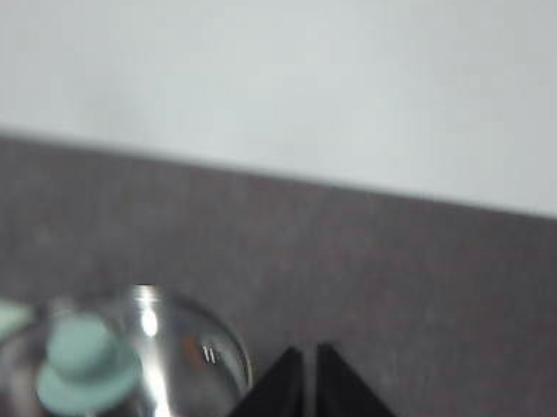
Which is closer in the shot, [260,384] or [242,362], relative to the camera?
[260,384]

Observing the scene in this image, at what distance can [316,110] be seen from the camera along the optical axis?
0.75 m

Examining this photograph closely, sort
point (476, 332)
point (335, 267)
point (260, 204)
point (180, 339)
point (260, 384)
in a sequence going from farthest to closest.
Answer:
point (260, 204)
point (335, 267)
point (476, 332)
point (180, 339)
point (260, 384)

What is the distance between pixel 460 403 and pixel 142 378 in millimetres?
264

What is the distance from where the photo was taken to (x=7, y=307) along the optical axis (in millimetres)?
488

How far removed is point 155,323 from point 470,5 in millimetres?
436

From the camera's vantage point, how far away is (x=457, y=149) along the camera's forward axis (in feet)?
2.32

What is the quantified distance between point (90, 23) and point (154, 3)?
3.98 inches

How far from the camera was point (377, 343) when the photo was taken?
55.9 cm

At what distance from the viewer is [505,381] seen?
1.696 ft

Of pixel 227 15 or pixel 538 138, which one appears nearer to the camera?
pixel 538 138

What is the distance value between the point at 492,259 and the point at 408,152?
0.16m

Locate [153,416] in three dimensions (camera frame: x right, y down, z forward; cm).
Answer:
(-7.0, 11.7, 37.1)

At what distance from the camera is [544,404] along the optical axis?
1.628 feet

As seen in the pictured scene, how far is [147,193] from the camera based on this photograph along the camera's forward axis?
0.79 meters

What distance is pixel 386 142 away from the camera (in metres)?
0.74

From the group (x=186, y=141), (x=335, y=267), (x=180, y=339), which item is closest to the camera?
(x=180, y=339)

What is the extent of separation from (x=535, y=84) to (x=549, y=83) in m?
0.01

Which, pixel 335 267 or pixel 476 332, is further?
pixel 335 267

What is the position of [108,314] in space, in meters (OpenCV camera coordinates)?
(-0.100, 0.063, 0.391)

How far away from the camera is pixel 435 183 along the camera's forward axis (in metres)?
0.74

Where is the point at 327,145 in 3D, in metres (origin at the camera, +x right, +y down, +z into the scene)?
(0.058, -0.075, 0.773)

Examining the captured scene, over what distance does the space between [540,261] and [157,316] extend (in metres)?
0.42
